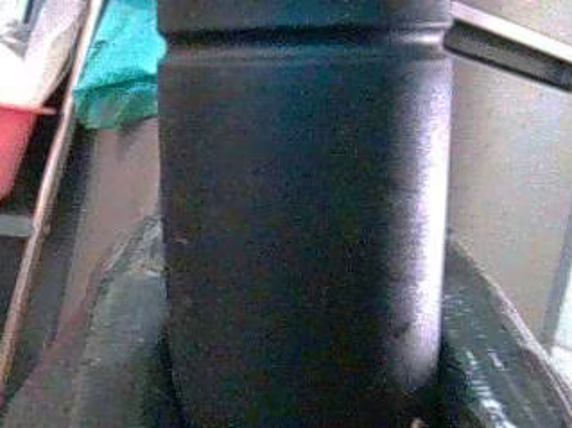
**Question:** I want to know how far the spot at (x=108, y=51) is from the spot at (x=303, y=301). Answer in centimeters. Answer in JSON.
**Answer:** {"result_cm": 68.6}

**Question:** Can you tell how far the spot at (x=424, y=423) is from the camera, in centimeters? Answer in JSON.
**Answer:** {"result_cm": 6.3}

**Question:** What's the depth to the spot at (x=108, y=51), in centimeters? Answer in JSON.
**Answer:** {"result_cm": 69.8}

